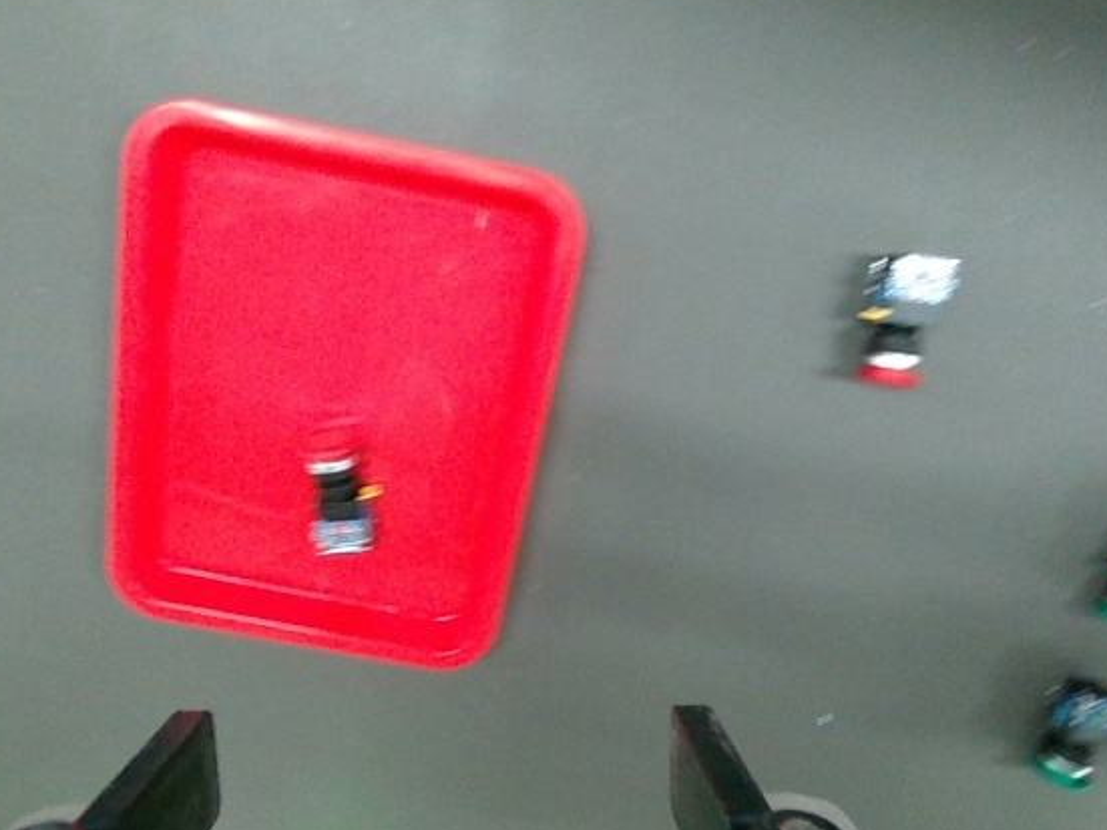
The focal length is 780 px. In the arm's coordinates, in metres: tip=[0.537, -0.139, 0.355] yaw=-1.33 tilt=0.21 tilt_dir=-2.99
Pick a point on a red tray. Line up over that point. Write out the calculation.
Red tray: at (322, 276)
Where the gripper would land: (490, 398)
Gap right in the image ≈ -0.103 m
Gap up in the image ≈ 0.079 m
Image right, in the arm's axes = (cos(yaw), sin(yaw)) = (cos(-1.33), sin(-1.33)) = (0.238, -0.971)
Image up, in the arm's axes = (-sin(yaw), cos(yaw)) = (0.971, 0.238)
Move = gap right * image right + gap up * image up = -0.103 * (0.238, -0.971) + 0.079 * (0.971, 0.238) = (0.052, 0.119) m
New position = tip + move = (0.537, -0.139) + (0.052, 0.119) = (0.589, -0.020) m
Length of the move = sqrt(0.052^2 + 0.119^2) = 0.130 m
Lined up before the move (within 0.02 m)? 0.130 >= 0.02, so no
